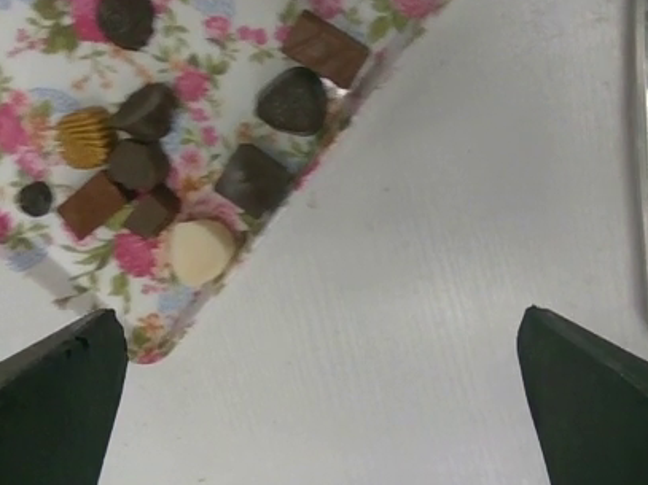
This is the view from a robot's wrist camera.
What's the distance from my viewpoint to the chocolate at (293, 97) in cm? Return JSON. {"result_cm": 30.1}
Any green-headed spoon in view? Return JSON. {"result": false}
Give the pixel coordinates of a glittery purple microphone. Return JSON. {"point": null}
